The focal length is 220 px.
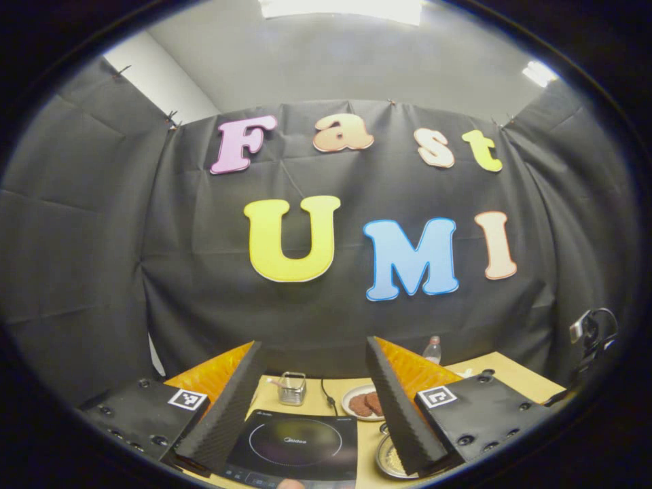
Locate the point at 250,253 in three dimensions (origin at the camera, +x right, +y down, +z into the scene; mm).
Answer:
(-274, 38, 753)

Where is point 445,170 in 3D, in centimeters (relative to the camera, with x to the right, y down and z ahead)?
(52.5, -36.5, 79.4)

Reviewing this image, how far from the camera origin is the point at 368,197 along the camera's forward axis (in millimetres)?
789

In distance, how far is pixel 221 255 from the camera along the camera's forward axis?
29.63 inches

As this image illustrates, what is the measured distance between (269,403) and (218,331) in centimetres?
37.8

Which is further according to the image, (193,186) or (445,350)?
(193,186)

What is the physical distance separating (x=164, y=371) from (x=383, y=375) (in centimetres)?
118.6

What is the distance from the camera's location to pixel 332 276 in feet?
2.415

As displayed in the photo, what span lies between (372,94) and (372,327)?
8.147 feet

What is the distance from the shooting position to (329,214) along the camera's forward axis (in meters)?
0.773

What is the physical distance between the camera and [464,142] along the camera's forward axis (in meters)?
0.817

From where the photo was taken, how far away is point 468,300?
2.274ft

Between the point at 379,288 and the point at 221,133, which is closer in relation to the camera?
the point at 379,288

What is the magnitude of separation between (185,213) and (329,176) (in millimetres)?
640

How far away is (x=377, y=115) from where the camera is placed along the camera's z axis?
87.0cm

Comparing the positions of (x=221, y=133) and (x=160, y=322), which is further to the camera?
(x=221, y=133)

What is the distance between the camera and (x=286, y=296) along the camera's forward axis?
728mm

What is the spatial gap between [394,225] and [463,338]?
604mm

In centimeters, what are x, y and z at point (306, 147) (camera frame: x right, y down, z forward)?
(-7.6, -47.4, 84.2)

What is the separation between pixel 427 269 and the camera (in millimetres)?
731

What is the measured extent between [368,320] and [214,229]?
0.701m
